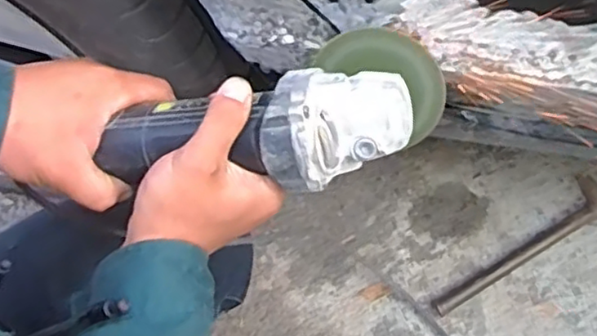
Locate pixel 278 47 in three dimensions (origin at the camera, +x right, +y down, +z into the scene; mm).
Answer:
(-13, -89, 485)

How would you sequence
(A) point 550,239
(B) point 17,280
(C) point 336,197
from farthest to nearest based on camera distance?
(C) point 336,197 > (A) point 550,239 > (B) point 17,280

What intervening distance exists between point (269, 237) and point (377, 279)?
0.17 m

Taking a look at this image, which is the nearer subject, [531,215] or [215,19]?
[215,19]

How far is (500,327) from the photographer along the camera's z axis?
798 mm

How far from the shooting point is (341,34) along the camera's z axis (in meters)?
0.45

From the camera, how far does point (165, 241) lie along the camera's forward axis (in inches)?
16.39

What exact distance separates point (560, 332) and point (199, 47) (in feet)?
1.87

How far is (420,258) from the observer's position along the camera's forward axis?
853mm

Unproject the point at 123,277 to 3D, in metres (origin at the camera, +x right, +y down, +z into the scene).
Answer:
(-0.105, 0.068, 0.411)

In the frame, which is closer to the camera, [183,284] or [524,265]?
[183,284]

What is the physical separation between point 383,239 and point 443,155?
0.15 meters

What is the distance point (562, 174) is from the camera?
0.87 meters

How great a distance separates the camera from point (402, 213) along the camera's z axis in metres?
0.89

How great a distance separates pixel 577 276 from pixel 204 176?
23.73 inches

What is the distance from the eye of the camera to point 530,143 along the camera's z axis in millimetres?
584

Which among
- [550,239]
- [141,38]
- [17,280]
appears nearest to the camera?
[141,38]

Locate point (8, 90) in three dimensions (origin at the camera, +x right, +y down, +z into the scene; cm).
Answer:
(-17.6, -4.7, 43.2)

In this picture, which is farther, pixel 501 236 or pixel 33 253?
pixel 501 236

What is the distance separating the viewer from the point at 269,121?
40.6 cm

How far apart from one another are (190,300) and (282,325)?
45.4cm

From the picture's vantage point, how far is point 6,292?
0.60 m

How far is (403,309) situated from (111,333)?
50.3cm
